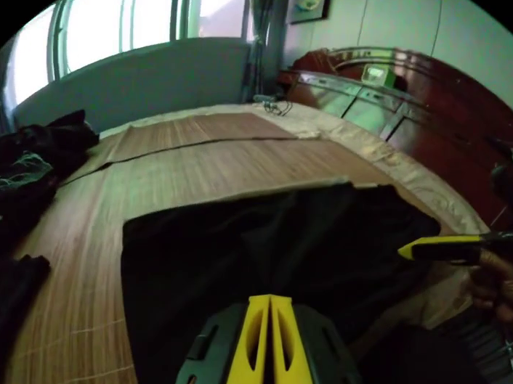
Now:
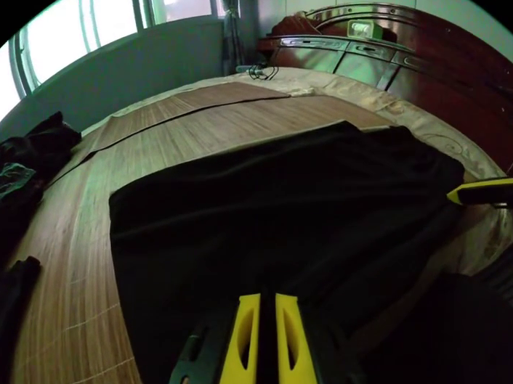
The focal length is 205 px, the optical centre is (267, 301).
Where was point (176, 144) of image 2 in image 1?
[187, 174]
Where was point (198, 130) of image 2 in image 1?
[208, 164]
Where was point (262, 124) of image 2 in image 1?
[266, 168]
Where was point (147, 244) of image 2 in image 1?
[155, 274]
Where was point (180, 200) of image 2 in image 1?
[186, 239]
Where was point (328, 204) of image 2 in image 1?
[305, 260]
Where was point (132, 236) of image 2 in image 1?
[142, 263]
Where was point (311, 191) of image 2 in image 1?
[294, 247]
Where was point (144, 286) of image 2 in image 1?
[149, 309]
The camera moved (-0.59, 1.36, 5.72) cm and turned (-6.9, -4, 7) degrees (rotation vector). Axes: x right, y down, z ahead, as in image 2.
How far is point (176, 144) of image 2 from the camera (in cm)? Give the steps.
Match in image 1: (187, 174)
Lens distortion: too large to triangulate
Depth by eye: about 37.4 cm
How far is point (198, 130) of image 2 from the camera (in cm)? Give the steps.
Match in image 1: (208, 164)
Lens distortion: too large to triangulate
Depth by eye: about 40.3 cm
